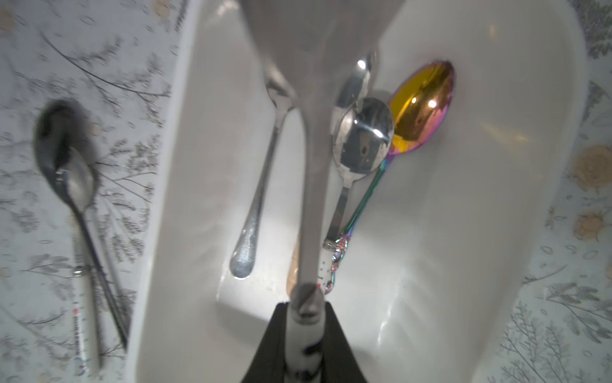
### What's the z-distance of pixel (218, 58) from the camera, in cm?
10.1

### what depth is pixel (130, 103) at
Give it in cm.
15.5

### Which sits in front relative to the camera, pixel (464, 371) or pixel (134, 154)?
pixel (464, 371)

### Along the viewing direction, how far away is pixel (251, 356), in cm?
16.2

